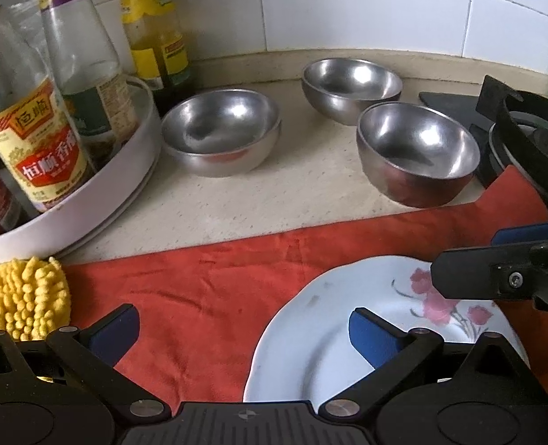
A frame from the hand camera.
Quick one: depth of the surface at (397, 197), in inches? 10.1 inches.
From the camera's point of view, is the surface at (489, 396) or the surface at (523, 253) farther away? The surface at (523, 253).
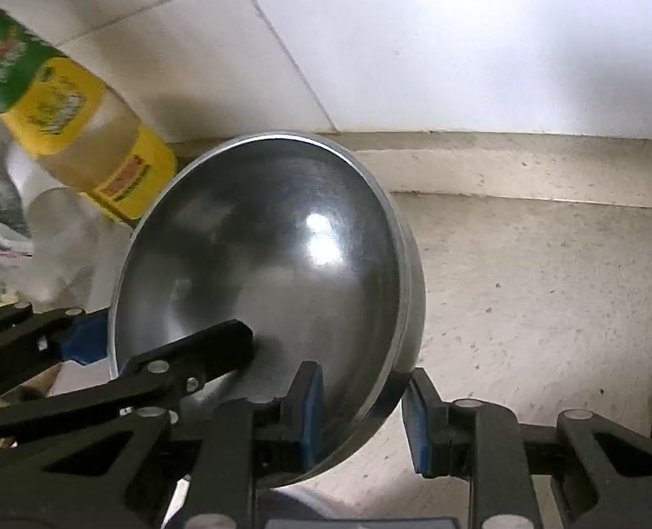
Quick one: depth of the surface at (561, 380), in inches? 9.1 inches.
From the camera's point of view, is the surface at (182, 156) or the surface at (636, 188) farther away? The surface at (182, 156).
